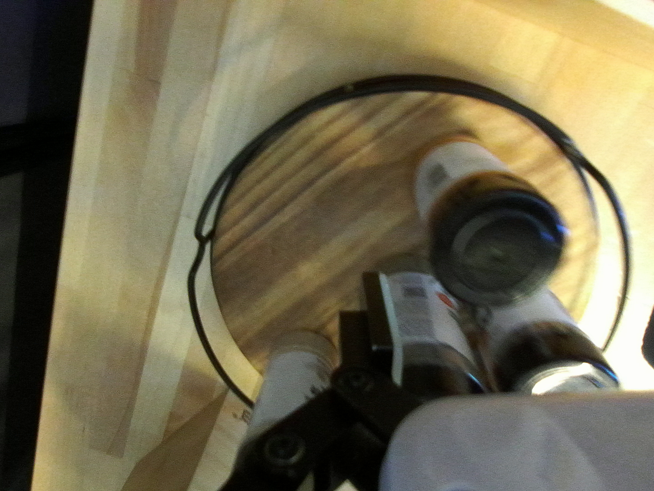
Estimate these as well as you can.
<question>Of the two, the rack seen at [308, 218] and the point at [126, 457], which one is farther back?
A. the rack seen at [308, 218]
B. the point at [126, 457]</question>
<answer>B</answer>
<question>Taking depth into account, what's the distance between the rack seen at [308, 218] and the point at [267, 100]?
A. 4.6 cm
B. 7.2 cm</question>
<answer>B</answer>
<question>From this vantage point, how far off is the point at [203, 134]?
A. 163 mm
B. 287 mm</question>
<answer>B</answer>
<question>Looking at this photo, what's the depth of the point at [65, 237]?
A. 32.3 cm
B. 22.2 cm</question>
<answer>A</answer>
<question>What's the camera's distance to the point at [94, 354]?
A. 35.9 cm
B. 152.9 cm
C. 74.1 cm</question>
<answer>A</answer>
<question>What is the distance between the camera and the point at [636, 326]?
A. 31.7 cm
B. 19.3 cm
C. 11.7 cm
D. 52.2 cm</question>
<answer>A</answer>
